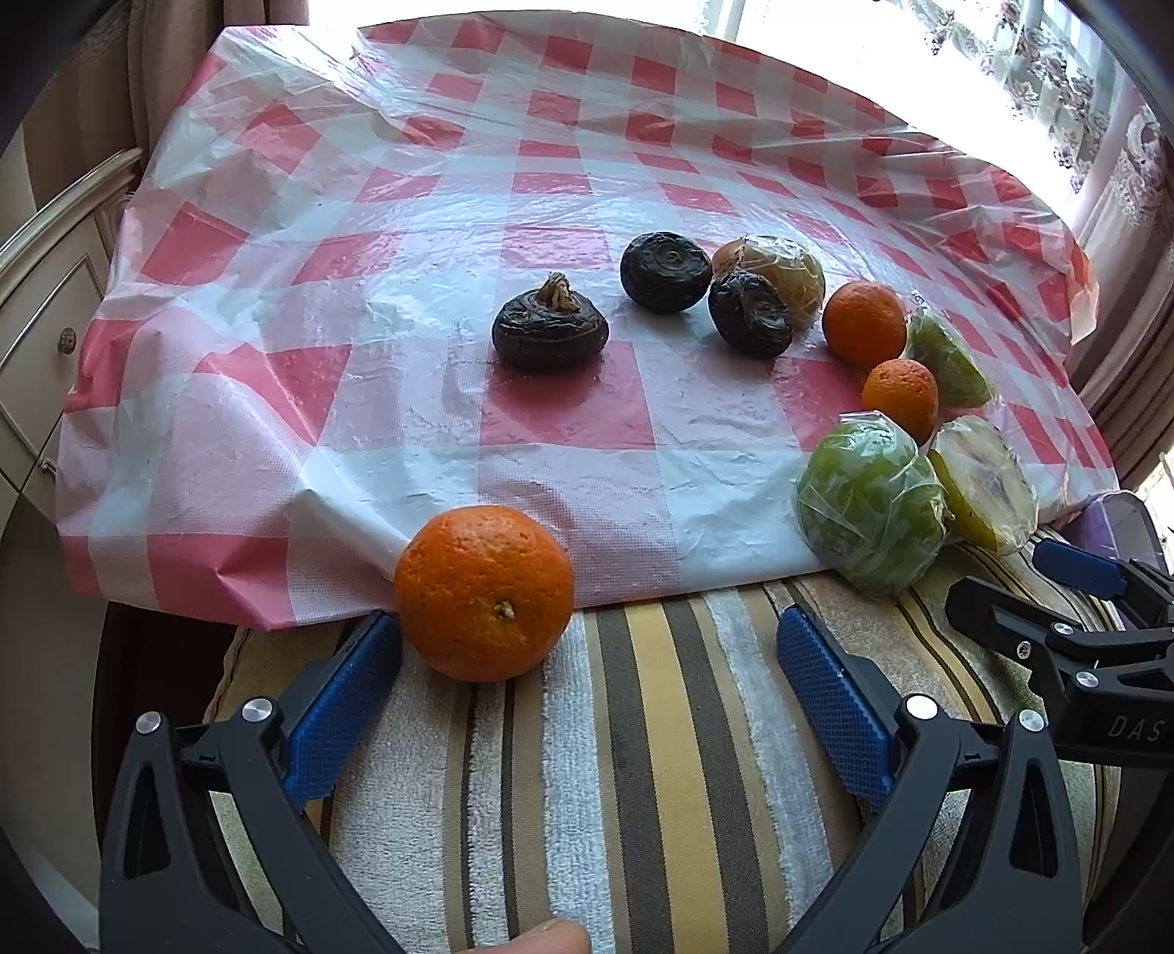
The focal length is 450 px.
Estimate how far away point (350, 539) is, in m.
0.101
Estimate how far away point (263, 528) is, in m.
0.090
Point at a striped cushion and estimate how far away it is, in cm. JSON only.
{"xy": [650, 789], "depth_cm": 8.4}
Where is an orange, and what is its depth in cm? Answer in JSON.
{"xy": [483, 581], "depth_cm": 8.7}
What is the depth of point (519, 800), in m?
0.081
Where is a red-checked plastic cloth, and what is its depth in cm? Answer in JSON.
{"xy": [291, 382], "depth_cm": 14.5}
